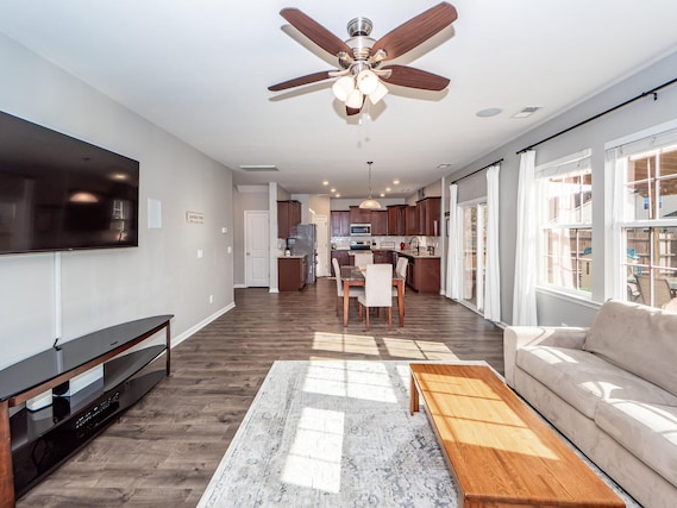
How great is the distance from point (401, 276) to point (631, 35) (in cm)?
361

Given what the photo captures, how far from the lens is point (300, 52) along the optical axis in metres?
2.34

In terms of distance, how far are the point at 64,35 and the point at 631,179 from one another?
4.44 m

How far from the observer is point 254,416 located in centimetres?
245

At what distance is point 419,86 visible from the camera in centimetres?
215

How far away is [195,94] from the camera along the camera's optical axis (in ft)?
9.75

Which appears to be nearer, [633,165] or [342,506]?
[342,506]

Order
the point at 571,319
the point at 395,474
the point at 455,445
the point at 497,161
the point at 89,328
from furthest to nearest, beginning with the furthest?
the point at 497,161
the point at 571,319
the point at 89,328
the point at 395,474
the point at 455,445

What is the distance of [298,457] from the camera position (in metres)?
2.00

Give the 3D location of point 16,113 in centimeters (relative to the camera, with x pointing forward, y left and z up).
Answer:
(216, 213, 93)

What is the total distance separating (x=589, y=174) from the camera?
130 inches

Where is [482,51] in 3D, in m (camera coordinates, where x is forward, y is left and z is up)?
(2.33, -1.02, 1.44)

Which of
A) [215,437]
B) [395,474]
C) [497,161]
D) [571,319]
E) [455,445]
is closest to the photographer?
[455,445]

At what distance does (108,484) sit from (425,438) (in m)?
1.89

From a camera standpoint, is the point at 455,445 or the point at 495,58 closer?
the point at 455,445

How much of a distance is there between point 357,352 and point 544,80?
3.20 m

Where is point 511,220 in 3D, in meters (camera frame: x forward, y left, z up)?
(4.59, -2.42, 0.47)

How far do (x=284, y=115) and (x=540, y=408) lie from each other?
3.52 meters

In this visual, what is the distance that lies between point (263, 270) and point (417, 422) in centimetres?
682

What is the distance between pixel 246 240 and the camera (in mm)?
8527

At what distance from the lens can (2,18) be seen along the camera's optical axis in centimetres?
192

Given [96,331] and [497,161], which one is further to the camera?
[497,161]

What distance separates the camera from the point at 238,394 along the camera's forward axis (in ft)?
9.24
